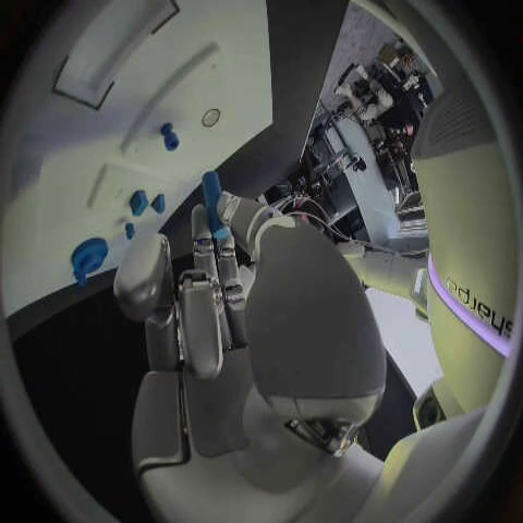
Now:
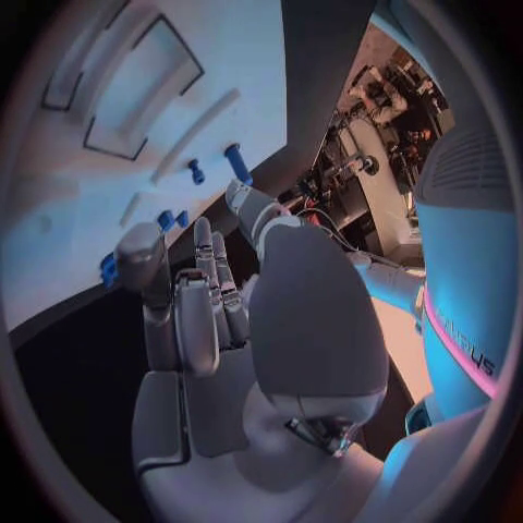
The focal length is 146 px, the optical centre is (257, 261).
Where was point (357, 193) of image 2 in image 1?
[346, 190]
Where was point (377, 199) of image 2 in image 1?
[365, 197]
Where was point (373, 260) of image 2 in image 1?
[367, 248]
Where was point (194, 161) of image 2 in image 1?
[168, 126]
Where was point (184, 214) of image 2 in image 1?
[160, 197]
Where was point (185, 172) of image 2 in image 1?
[158, 138]
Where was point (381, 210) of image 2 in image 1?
[370, 207]
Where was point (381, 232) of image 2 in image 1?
[370, 229]
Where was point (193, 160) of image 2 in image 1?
[167, 124]
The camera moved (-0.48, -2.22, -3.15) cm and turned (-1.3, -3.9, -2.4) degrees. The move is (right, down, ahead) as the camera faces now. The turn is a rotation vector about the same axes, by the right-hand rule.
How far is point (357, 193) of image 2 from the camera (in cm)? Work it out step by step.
In image 1: (346, 190)
Lens distortion: too large to triangulate
Depth ≈ 121.7 cm
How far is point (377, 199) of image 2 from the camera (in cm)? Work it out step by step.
In image 1: (365, 197)
Lens distortion: too large to triangulate
Depth ≈ 223.2 cm
